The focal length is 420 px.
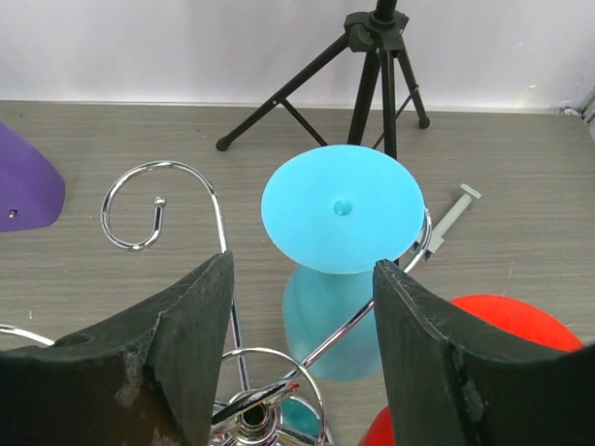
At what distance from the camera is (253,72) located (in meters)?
0.70

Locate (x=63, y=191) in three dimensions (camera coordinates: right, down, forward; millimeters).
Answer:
(-333, -45, 603)

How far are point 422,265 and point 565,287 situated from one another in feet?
0.65

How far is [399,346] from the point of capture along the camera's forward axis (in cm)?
10.8

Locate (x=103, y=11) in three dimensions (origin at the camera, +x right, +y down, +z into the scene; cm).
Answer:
(-27.8, -30.4, 60.2)

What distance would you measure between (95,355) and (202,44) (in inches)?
26.25

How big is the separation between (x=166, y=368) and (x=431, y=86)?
741 millimetres

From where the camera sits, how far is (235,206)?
0.61m

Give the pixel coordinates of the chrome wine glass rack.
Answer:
(229, 409)

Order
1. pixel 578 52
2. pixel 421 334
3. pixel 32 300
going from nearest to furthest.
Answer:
pixel 421 334 → pixel 32 300 → pixel 578 52

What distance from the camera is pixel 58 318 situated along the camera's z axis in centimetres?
50.7

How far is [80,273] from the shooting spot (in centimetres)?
54.0

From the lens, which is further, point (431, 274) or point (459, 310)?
point (431, 274)

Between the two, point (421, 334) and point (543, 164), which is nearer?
point (421, 334)

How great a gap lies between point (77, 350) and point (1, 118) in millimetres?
780

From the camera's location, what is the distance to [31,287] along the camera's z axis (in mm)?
527

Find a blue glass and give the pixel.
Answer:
(343, 209)

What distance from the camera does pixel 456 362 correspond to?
0.07 metres

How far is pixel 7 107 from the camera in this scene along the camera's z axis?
0.70 m
